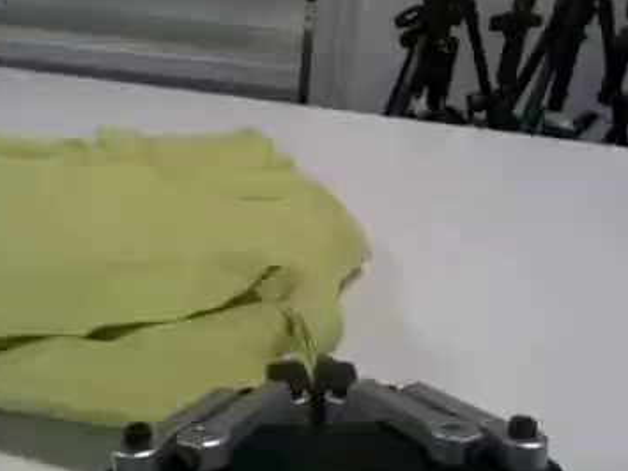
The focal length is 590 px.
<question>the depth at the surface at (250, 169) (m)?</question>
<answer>0.478</answer>
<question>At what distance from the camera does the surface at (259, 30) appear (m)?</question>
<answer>1.428</answer>
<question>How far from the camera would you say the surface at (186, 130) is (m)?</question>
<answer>0.564</answer>
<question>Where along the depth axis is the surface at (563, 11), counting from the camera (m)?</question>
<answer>1.176</answer>
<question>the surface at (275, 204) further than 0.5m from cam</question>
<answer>No.</answer>
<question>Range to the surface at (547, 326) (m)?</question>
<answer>0.314</answer>
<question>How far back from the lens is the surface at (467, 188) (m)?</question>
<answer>0.488</answer>
